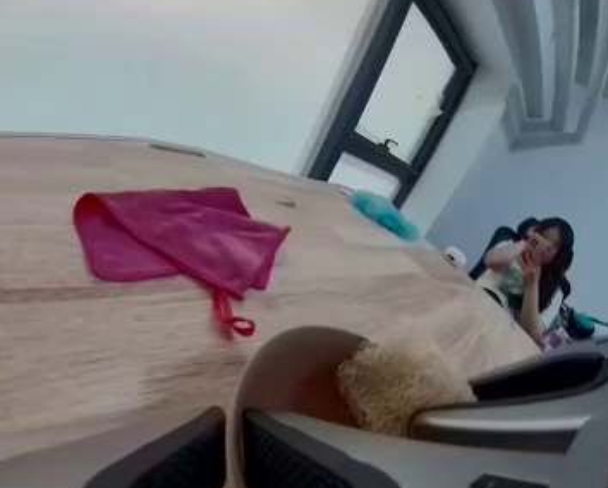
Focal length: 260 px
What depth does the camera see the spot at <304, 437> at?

The depth of the spot at <304, 437> is 6.9 cm.

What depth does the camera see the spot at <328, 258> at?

The depth of the spot at <328, 258> is 33.1 cm.

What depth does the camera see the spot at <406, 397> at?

The depth of the spot at <406, 397> is 11.0 cm.

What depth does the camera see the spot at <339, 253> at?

The depth of the spot at <339, 253> is 36.2 cm.

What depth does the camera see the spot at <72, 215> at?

The depth of the spot at <72, 215> is 16.1 cm.

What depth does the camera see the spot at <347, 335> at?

The depth of the spot at <347, 335> is 13.8 cm.

